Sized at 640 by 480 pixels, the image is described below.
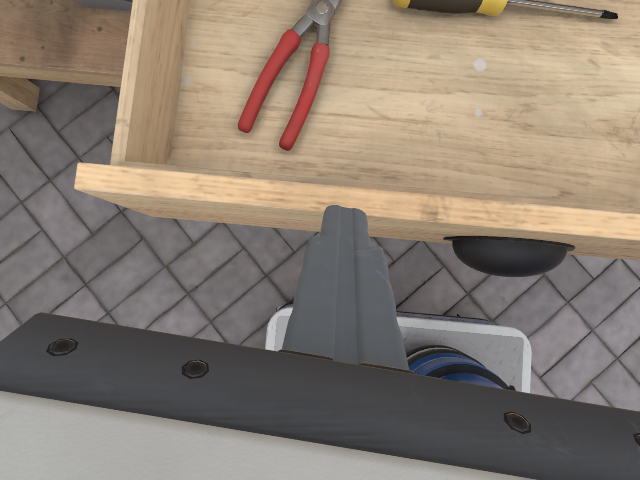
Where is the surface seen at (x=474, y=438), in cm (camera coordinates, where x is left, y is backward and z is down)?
(-2.6, -6.6, 3.3)

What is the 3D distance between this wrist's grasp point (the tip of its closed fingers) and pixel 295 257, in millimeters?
873

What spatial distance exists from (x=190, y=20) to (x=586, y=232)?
1.229 ft

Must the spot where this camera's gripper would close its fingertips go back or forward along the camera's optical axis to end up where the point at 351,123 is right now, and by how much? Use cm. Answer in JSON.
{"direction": "forward", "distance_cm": 15.7}

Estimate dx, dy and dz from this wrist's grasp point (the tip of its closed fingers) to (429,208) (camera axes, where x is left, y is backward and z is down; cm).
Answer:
(-5.8, -4.4, -1.4)

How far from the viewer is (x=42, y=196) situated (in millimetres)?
1081

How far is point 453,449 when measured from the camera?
0.208 feet

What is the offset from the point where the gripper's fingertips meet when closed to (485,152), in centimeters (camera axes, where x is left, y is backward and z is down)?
(-14.1, -15.6, -7.5)

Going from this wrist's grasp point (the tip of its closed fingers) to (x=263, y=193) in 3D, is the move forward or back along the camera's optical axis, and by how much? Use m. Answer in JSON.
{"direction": "forward", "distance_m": 0.044}

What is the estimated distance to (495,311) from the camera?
1069 mm

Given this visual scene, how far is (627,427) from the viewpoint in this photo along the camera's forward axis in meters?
0.07

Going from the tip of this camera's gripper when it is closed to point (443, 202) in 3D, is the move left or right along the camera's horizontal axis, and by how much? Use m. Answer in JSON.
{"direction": "right", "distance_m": 0.067}

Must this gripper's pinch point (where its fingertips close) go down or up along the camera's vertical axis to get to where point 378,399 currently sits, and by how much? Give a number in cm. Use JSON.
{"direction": "down", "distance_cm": 3.5}

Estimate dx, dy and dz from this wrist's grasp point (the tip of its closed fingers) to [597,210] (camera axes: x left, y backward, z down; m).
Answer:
(-0.167, -0.046, -0.013)

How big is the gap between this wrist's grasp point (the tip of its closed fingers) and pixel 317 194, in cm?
5.1

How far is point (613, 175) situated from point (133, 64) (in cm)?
41.8

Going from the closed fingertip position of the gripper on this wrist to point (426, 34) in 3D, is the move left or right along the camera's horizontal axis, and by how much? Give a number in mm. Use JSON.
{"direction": "right", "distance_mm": 89}

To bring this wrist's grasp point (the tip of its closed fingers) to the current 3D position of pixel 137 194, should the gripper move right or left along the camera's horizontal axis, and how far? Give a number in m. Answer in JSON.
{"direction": "left", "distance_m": 0.128}

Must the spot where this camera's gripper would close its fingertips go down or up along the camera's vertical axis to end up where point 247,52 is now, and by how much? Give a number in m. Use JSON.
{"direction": "up", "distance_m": 0.169}

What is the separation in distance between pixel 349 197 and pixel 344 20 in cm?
21.8
